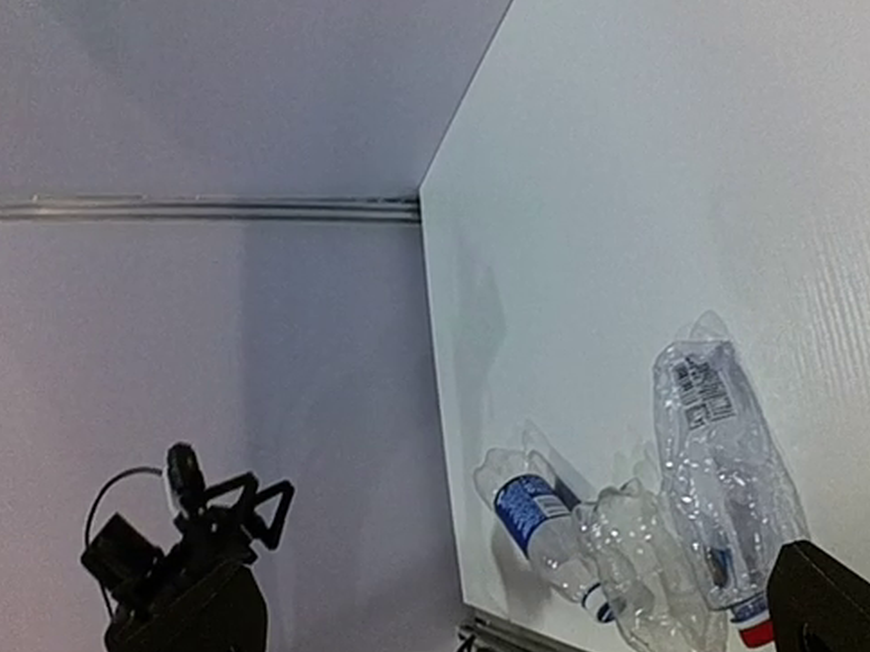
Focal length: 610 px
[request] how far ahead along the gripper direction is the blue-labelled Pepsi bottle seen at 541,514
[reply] approximately 0.291 metres
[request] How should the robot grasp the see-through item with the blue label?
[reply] Grip it gently around the middle, since its thin walls can crumple.
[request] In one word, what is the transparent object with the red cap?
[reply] Bottle
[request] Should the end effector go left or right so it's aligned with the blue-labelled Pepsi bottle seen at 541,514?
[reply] right
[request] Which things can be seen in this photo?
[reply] Clear plastic bottles, a white surface, pale walls, black robot parts
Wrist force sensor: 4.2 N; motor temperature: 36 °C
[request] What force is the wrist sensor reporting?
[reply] 4.2 N
